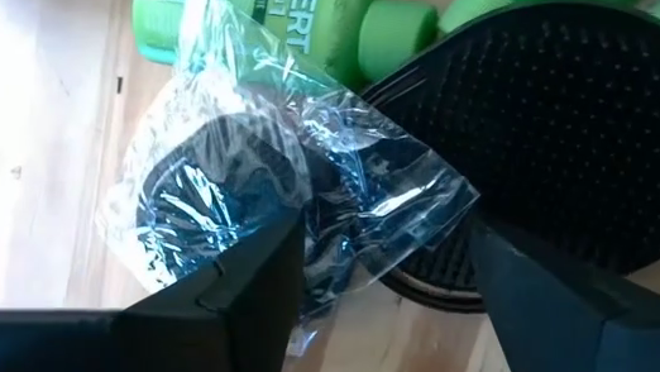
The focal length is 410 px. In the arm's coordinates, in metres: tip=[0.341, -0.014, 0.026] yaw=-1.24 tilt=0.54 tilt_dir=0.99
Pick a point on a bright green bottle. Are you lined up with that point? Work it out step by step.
Bright green bottle: at (259, 3)
Spot straight below the gripper: (388, 236)
Offset right in the picture ≈ -0.035 m
Offset up in the picture ≈ 0.067 m
Picture right, in the arm's axes = (cos(yaw), sin(yaw)) = (cos(-1.24), sin(-1.24)) = (0.325, -0.946)
Picture up, in the arm's axes = (-sin(yaw), cos(yaw)) = (0.946, 0.325)
Move = offset right × picture right + offset up × picture up = -0.035 × (0.325, -0.946) + 0.067 × (0.946, 0.325) = (0.052, 0.055) m
New position = tip + move = (0.341, -0.014) + (0.052, 0.055) = (0.393, 0.041) m
Distance to move = √(0.052² + 0.055²) = 0.076 m
Lined up (within 0.02 m)? 0.076 ≥ 0.02, so no
